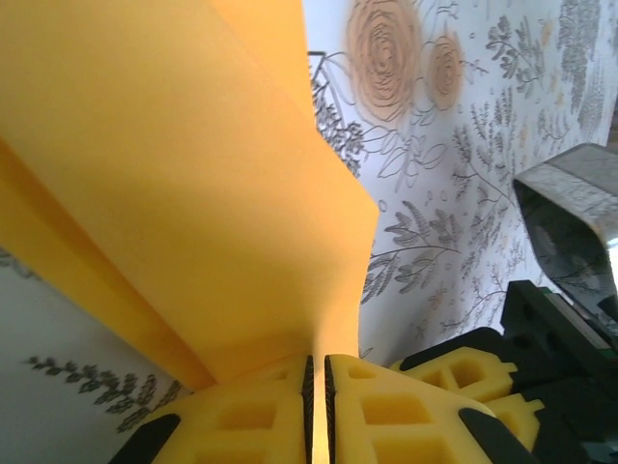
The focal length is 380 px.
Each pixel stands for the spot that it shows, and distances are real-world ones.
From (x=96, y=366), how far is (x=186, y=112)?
48mm

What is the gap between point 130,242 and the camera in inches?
2.55

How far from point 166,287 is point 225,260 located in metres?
0.01

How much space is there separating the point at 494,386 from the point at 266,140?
106mm

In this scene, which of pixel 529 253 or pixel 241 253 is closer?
pixel 241 253

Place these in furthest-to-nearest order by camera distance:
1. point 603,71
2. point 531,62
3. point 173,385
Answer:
point 603,71 > point 531,62 > point 173,385

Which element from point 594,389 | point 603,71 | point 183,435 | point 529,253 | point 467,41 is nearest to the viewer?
point 183,435

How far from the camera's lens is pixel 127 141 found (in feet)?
0.20

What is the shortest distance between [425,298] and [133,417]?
12.5cm

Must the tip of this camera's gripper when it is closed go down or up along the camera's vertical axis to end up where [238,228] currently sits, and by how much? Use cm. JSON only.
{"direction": "up", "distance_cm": 3.5}

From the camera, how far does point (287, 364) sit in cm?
8.2

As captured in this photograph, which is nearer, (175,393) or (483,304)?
(175,393)

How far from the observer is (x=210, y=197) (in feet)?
0.24

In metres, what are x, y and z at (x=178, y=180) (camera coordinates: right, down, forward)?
(-0.024, -0.009, 0.067)

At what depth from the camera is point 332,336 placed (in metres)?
0.10

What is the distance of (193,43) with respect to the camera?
6.4 centimetres

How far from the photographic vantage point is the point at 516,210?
0.818 ft

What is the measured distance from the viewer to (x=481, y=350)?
13.3 centimetres

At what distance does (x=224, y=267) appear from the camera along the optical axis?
77 mm

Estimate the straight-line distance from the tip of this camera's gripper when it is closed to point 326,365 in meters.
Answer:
0.008

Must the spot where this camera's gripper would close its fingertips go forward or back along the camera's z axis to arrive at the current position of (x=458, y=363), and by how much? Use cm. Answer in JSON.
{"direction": "forward", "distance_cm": 4.0}

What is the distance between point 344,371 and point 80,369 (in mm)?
49

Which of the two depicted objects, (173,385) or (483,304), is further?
(483,304)

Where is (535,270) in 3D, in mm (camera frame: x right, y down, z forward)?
(196, 33, 328)

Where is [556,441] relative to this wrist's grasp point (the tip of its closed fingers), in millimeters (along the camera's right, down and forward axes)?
(64, 22, 7)

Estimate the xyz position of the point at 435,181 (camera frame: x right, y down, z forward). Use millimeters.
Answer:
(50, -21, 152)

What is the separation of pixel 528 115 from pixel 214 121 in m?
0.23
